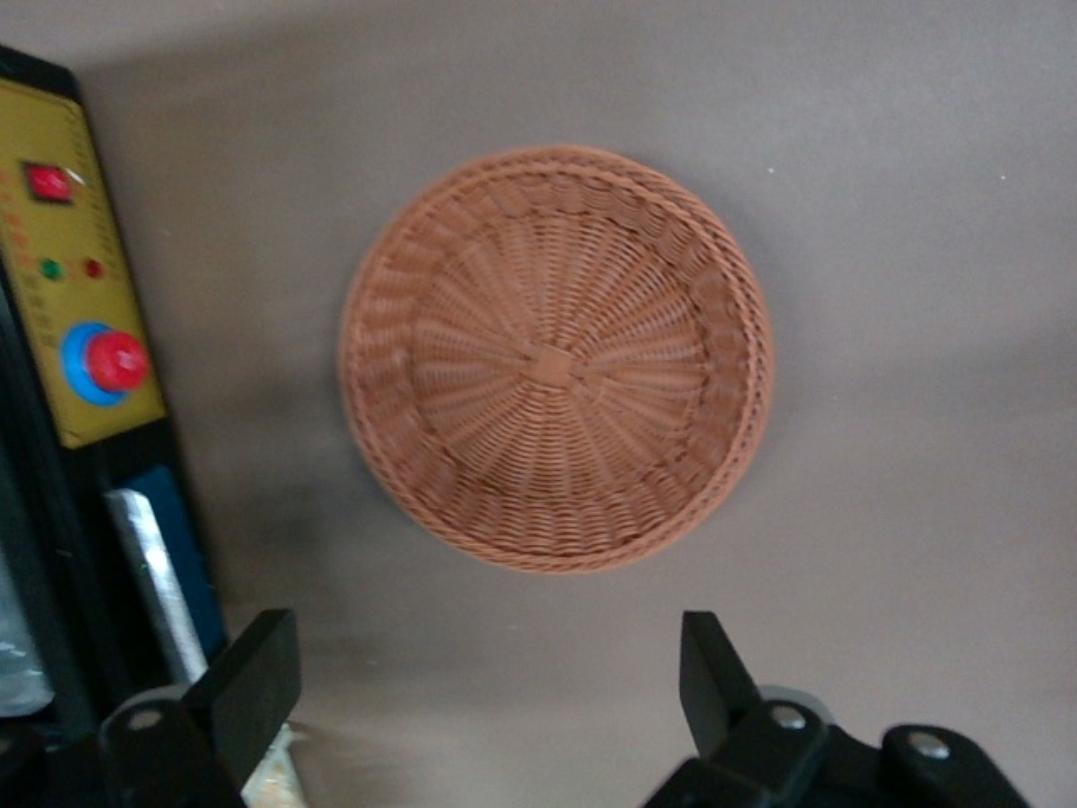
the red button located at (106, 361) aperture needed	43 millimeters.
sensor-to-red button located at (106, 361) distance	446 millimeters.
